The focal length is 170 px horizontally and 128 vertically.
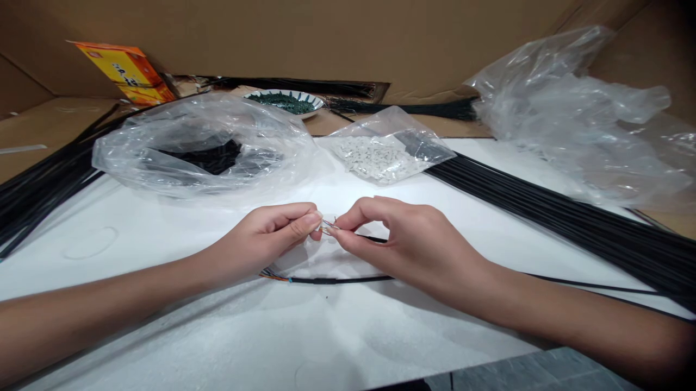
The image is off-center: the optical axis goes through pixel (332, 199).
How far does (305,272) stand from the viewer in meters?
0.168

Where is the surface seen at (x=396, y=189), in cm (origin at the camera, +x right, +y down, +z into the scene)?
(9.6, -2.0, 25.7)

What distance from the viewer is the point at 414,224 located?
9.7 centimetres

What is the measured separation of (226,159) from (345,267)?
10.44 inches

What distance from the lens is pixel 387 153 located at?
0.922 ft

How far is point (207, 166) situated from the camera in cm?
24.8

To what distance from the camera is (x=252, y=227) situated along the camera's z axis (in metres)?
0.128

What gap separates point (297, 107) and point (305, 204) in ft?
1.247

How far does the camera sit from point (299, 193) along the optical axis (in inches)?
9.33

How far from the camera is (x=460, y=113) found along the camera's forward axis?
1.394 ft

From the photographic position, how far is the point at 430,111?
0.437m

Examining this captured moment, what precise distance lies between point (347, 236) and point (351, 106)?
1.415 ft

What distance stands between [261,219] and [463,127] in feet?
1.723

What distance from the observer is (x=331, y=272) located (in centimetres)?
16.9

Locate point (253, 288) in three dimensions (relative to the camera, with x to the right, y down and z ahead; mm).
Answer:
(-72, 108, 154)

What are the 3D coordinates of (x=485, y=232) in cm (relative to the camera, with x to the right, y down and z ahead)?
(19.3, 5.6, 21.7)
